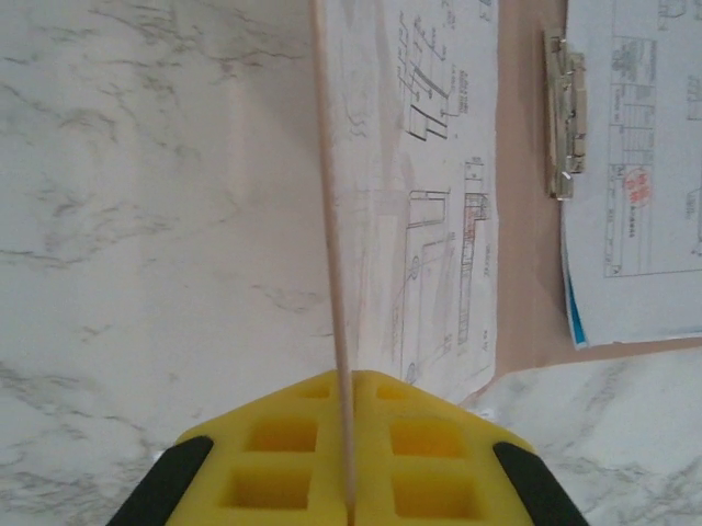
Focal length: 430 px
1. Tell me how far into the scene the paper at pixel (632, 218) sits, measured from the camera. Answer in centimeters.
Approx. 27 centimeters.
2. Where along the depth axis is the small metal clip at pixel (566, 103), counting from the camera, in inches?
Approx. 10 inches.
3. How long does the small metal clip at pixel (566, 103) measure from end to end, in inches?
Approx. 4 inches.
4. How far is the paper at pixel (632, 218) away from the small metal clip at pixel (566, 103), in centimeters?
Approx. 9 centimeters.
